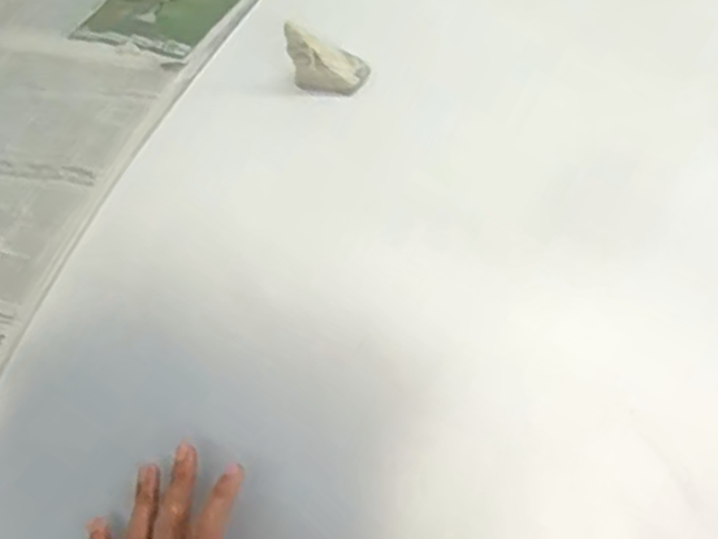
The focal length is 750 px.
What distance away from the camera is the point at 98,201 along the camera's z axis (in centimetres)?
68.7

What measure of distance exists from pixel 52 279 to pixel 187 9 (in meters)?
0.365

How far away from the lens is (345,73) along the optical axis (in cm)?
69.3

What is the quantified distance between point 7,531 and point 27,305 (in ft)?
0.606

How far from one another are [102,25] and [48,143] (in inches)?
8.03

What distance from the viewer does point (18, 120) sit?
2.632 feet

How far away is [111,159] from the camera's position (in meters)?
0.726

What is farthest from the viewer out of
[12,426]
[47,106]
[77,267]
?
[47,106]

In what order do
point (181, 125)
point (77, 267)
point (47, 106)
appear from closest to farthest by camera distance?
point (77, 267) → point (181, 125) → point (47, 106)

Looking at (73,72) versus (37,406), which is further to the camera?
(73,72)

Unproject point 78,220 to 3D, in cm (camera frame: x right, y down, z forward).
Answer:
(-25.5, -4.4, 67.9)

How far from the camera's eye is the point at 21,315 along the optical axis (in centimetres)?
63.2

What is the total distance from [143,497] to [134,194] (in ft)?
0.942

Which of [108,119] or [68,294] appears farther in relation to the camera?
[108,119]

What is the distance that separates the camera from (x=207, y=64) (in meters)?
0.764

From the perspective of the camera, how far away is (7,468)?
1.879 ft

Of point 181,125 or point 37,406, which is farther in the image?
point 181,125

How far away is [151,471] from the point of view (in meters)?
0.515

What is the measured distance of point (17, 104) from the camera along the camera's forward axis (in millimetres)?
822

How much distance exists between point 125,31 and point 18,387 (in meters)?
0.439

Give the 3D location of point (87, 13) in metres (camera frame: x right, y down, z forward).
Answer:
(-0.328, -0.310, 0.904)

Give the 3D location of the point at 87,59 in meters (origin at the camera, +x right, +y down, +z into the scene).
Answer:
(-0.303, -0.235, 0.835)

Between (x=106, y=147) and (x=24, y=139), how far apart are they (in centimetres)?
10.9
